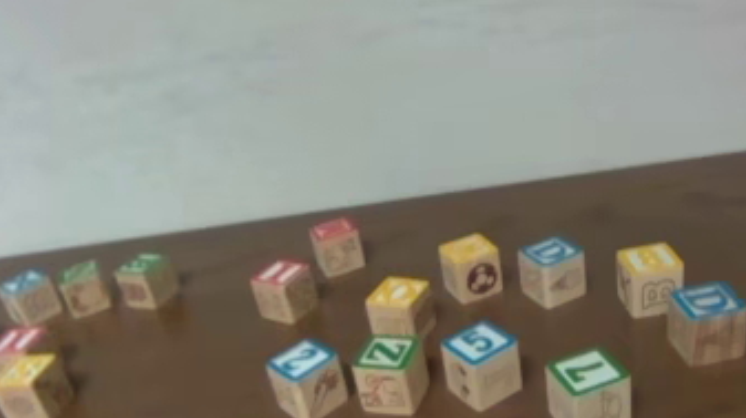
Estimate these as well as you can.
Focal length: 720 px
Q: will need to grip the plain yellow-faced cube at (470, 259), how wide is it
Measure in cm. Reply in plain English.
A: To fit around the plain yellow-faced cube at (470, 259), the fingers should spread 3.5 cm.
